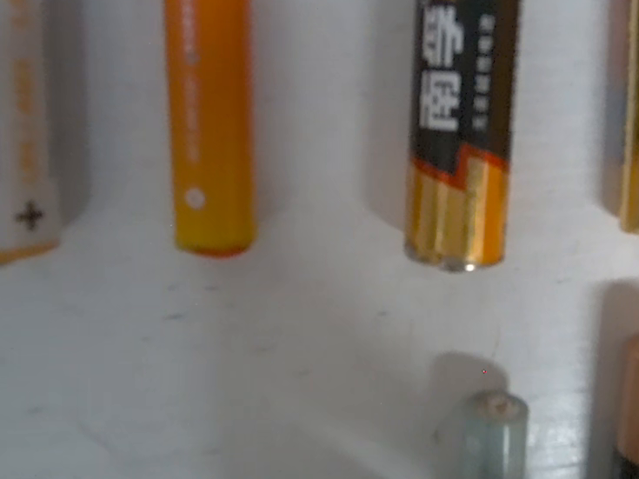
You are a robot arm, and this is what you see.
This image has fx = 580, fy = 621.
What's the depth of the spot at pixel x=404, y=376 in this frame? Give it in mm. Number only.
91
I'd like the distance from the camera to the spot at pixel x=545, y=213. Give it in mm. Number only.
83
dist the spot at pixel x=575, y=222 to the spot at pixel x=622, y=248? Give it in mm. Number only.
9
how far away is the spot at pixel x=622, y=248 from the camera in this shot
Give it in mm. Number only.
83
Give an estimate of the distance between the spot at pixel x=235, y=31 and the spot at pixel x=545, y=213. Give it in mm. Number only.
48
Length of the straight line joining the spot at pixel x=257, y=245 and the spot at pixel x=99, y=150? Give it in mm. Number only.
23
distance from camera to the spot at pixel x=257, y=245? Give it in mm. Number only.
89
